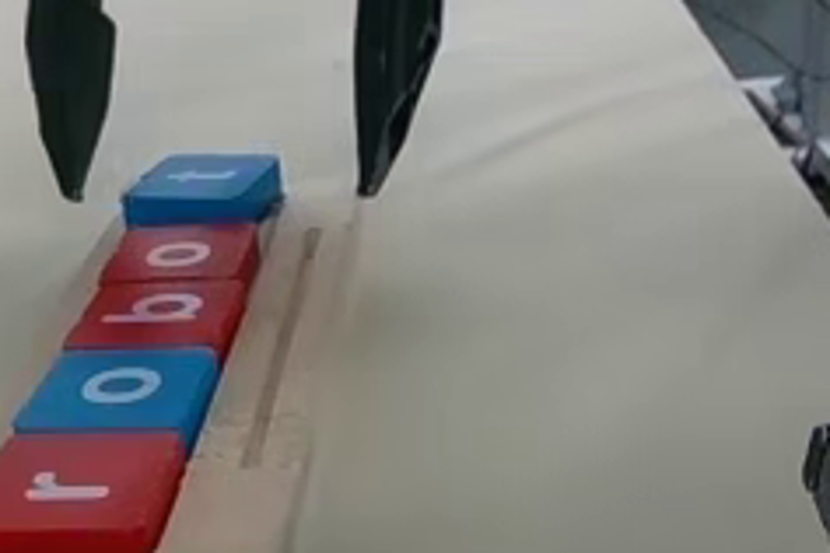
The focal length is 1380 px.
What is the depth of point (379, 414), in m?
0.269
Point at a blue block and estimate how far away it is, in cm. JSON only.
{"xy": [197, 187], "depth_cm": 35.1}
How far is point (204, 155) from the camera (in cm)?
37.9
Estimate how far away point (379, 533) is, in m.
0.233
